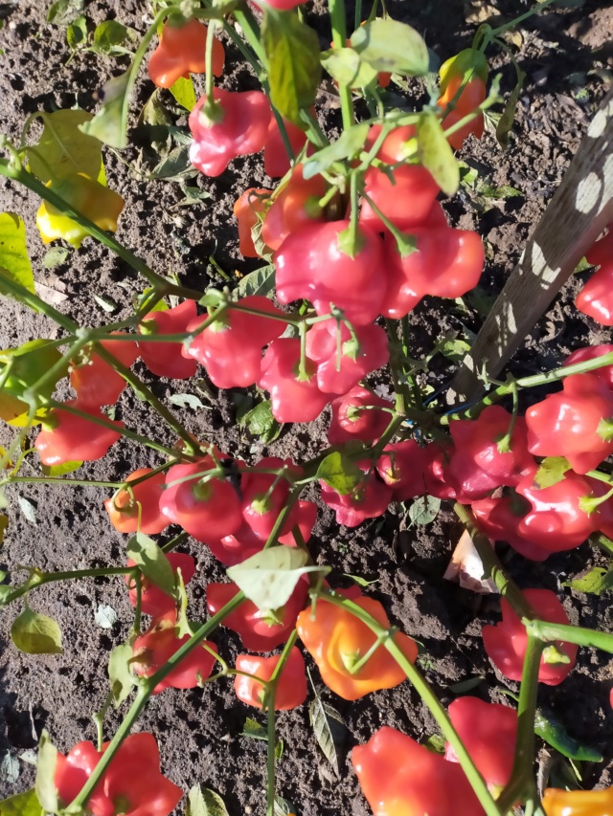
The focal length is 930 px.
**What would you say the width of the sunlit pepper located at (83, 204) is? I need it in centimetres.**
4.2 cm.

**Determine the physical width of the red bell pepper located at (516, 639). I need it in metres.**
0.051 m.

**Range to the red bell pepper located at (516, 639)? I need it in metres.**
0.491 m.

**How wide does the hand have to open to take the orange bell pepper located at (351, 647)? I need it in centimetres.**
5.9 cm.

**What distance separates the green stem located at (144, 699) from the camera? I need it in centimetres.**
38.5 cm.

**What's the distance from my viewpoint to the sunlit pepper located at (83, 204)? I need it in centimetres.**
43.8 cm.

